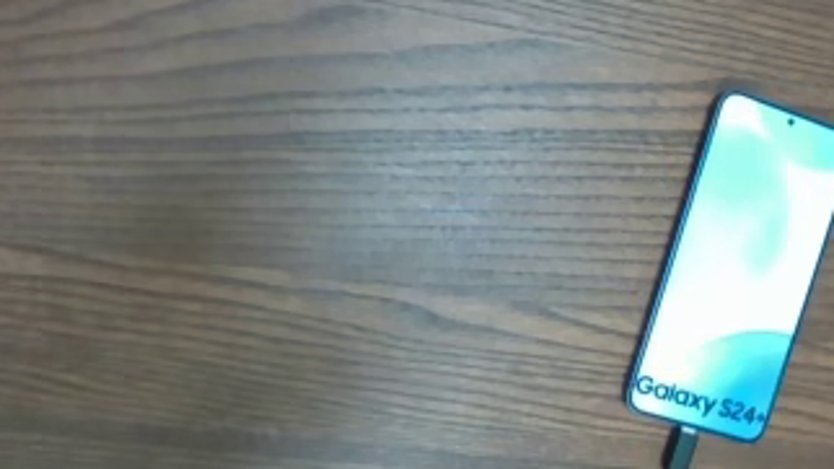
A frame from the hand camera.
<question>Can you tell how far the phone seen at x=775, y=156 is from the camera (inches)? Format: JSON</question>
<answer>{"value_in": 15.7}</answer>
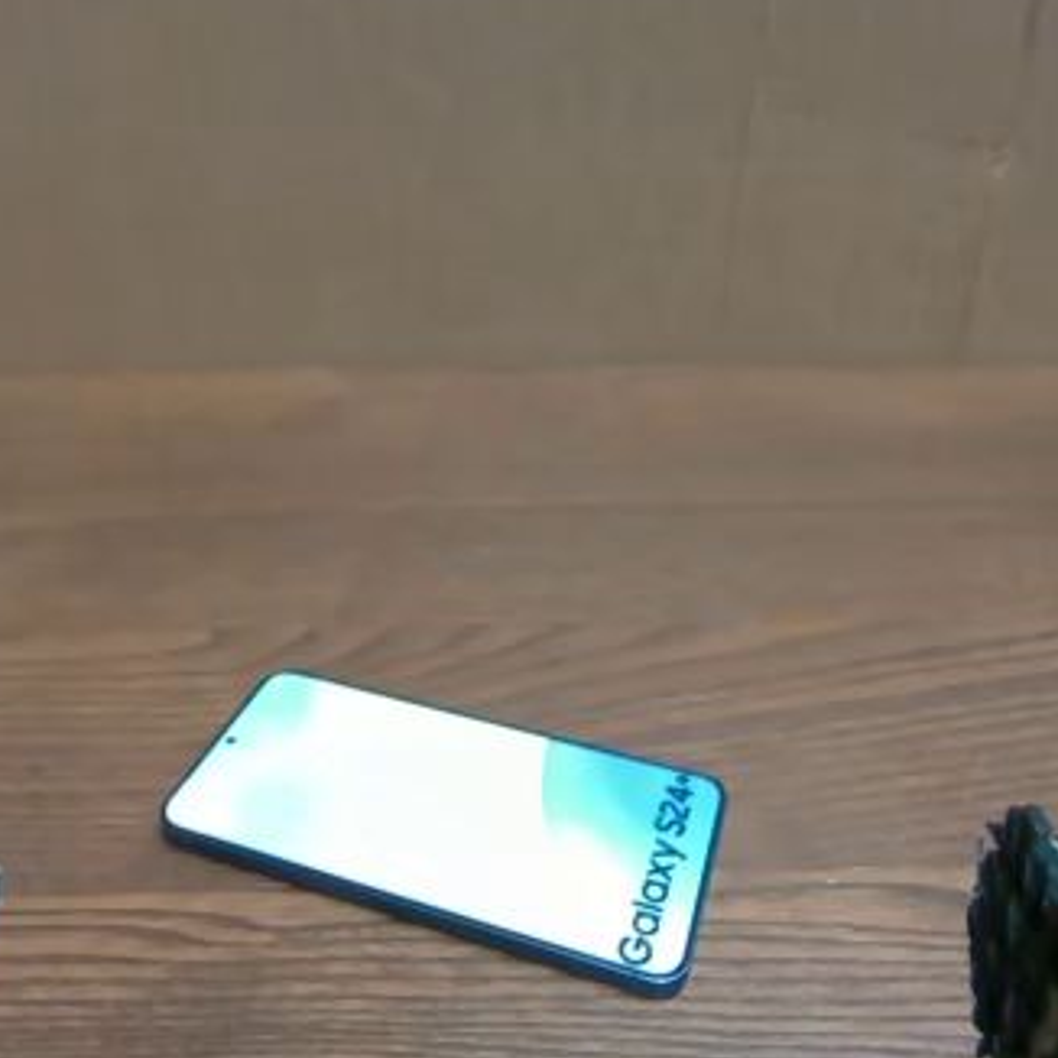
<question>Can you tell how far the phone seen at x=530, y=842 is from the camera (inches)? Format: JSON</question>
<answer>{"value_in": 11.9}</answer>
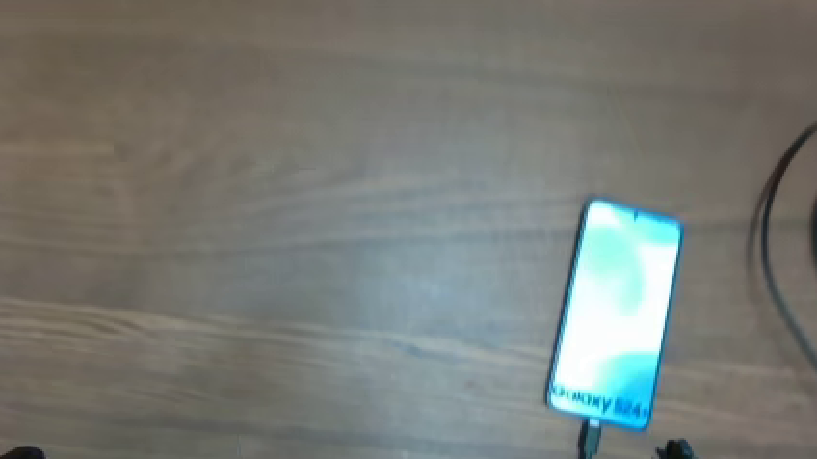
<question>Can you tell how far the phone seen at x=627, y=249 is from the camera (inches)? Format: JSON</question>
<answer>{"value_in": 18.3}</answer>
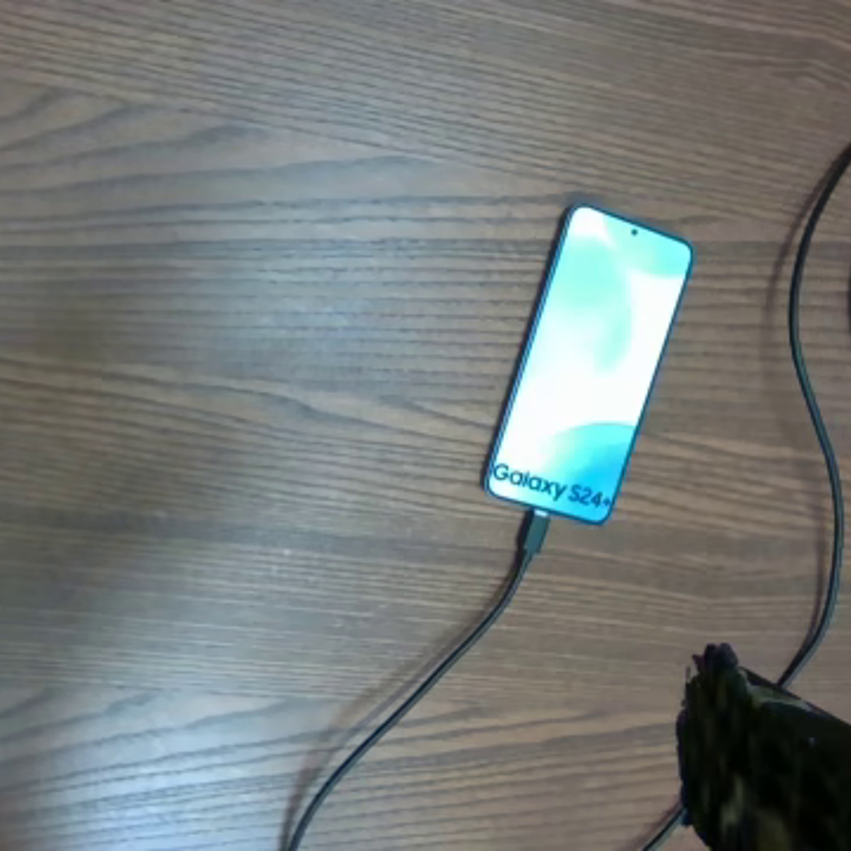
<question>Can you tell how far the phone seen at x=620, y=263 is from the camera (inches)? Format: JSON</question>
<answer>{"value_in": 15.7}</answer>
